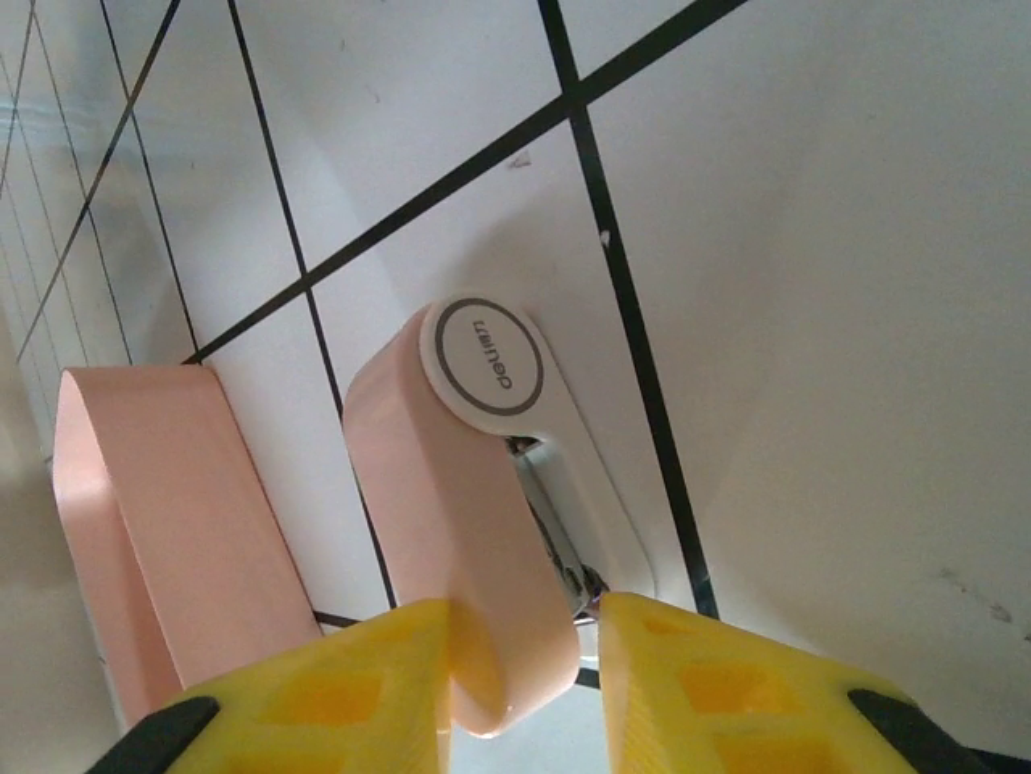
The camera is 8.4 cm above the floor.
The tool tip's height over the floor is 2.5 cm.
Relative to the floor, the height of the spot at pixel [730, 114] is 0.0 cm.
